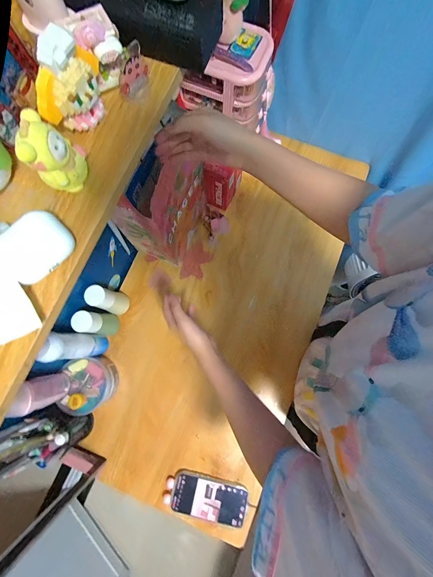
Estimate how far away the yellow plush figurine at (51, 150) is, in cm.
19.9
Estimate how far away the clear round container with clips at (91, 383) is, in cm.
59.3
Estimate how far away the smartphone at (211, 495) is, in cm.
56.1
